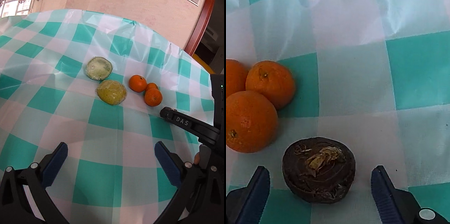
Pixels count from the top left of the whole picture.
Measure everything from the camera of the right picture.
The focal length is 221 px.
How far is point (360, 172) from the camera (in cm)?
13.1
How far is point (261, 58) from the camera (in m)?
0.190
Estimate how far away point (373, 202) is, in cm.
11.8
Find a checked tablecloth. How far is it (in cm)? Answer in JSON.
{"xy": [426, 23], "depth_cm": 14.7}
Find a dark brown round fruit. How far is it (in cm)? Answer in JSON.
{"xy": [319, 175], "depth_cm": 11.2}
